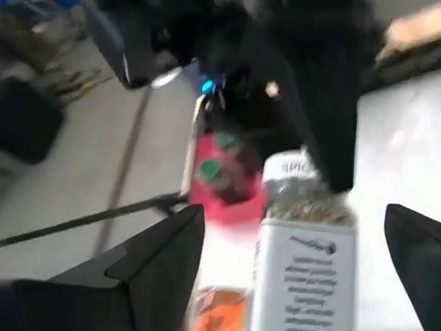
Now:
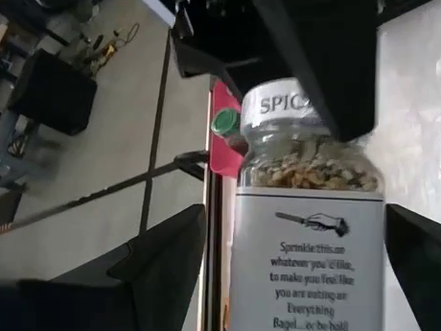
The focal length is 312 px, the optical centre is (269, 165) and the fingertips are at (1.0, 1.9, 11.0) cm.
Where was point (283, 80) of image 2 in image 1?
[297, 152]
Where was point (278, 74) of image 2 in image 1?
[287, 144]
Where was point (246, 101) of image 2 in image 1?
[269, 163]
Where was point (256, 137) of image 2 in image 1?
[274, 188]
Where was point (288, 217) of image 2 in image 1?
[297, 240]
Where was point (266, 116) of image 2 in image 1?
[284, 175]
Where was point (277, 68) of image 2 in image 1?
[285, 140]
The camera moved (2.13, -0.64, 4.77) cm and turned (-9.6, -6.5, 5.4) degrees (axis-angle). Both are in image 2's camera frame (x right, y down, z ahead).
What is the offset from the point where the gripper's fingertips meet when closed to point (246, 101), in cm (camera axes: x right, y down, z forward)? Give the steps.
Match in image 1: (269, 163)
Lens distortion: small
Without the rotation = (269, 163) rotated by (9.6, 6.5, -5.4) degrees = (302, 108)
Parallax in x = 302 - 246 = 56 px
Pixels from centre = 302 - 269 = 33 px
Depth = (focal length * move right - pixels from centre * move ahead) / parallax = (312 * 2.13 - 33 * 4.77) / 56 = (664.56 - 157.41) / 56 = 507.15 / 56 = 9.1 cm
Right of the camera = (x - centre x) * depth / focal length = (246 - 269) * 9.1 / 312 = -0.7 cm
Down from the camera = (y - centre y) * depth / focal length = (101 - 165) * 9.1 / 312 = -1.9 cm
From the fingertips = (right, down, depth) - fingertips = (-0.7, -1.9, 9.1) - (1.0, 1.9, 11.0) = (-1.7, -3.8, -1.9) cm
Is that point where the fingertips would close? no
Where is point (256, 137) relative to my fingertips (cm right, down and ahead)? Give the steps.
Match in image 1: (274, 188)
Lens distortion: small
Without the rotation = (274, 188) rotated by (9.6, 6.5, -5.4) degrees = (309, 133)
Parallax in x = 309 - 256 = 53 px
Pixels from centre = 309 - 269 = 40 px
Depth = (focal length * move right - pixels from centre * move ahead) / parallax = (312 * 2.13 - 40 * 4.77) / 53 = (664.56 - 190.8) / 53 = 473.76 / 53 = 8.9 cm
Right of the camera = (x - centre x) * depth / focal length = (256 - 269) * 8.9 / 312 = -0.4 cm
Down from the camera = (y - centre y) * depth / focal length = (137 - 165) * 8.9 / 312 = -0.8 cm
From the fingertips = (right, down, depth) - fingertips = (-0.4, -0.8, 8.9) - (1.0, 1.9, 11.0) = (-1.4, -2.7, -2.1) cm
Is that point where the fingertips would close? no
